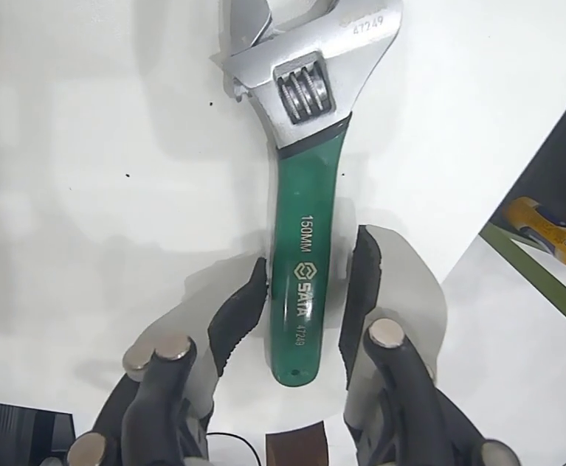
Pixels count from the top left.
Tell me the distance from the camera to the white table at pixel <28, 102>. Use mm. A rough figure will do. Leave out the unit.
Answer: 99
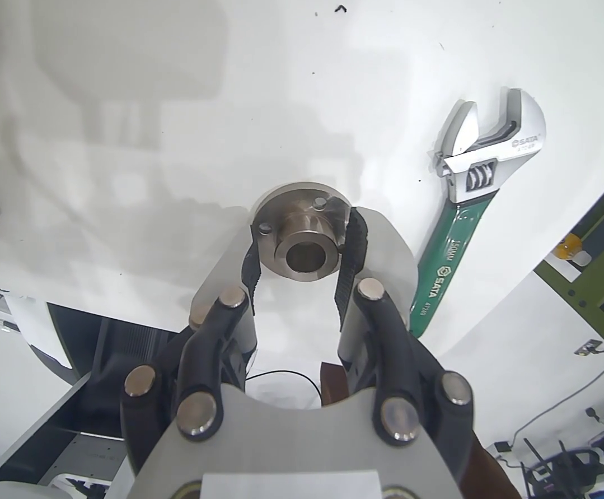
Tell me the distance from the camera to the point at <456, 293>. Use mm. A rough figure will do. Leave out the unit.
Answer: 176
